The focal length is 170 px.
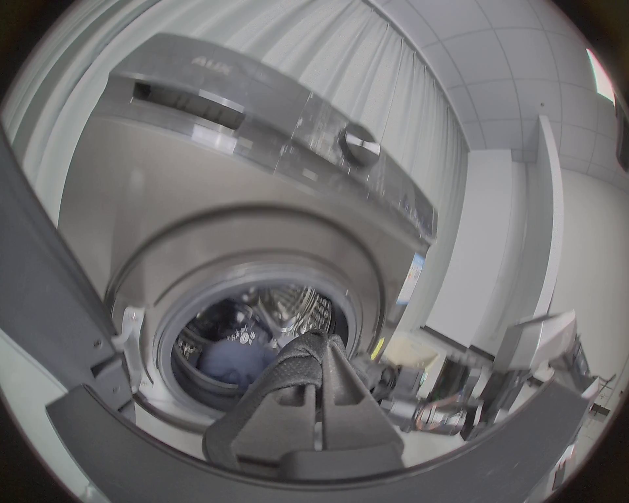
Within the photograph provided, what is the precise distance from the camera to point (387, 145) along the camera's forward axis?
35.77 inches

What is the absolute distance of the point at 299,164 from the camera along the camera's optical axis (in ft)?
0.533

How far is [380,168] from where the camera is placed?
21.7 centimetres

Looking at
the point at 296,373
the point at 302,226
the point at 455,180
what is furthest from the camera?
the point at 455,180

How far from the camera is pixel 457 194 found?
5.631 ft

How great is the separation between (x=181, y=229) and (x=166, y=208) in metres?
0.024

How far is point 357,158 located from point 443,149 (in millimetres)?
2006

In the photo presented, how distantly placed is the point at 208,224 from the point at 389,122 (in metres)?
1.242

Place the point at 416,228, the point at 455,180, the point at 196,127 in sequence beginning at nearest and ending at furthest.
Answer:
the point at 196,127 → the point at 416,228 → the point at 455,180

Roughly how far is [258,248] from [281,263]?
0.102 ft

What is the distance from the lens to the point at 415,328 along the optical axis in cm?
181.0

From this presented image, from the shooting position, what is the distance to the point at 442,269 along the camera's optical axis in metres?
1.794

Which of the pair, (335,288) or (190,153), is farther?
(335,288)

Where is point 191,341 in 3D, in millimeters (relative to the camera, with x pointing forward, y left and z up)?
(398, 366, -273)

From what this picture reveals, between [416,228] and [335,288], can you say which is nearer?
[335,288]

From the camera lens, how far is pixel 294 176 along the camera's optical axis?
0.539 ft

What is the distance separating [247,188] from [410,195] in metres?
0.264

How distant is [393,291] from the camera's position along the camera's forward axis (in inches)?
12.09

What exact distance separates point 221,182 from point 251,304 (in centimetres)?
42.0

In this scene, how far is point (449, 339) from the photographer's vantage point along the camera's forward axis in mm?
1621

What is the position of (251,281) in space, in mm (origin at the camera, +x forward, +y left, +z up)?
(173, 67, -33)

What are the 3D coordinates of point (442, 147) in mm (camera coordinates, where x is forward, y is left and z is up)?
(1337, -1340, 1072)

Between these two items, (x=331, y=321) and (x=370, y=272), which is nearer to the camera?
(x=370, y=272)
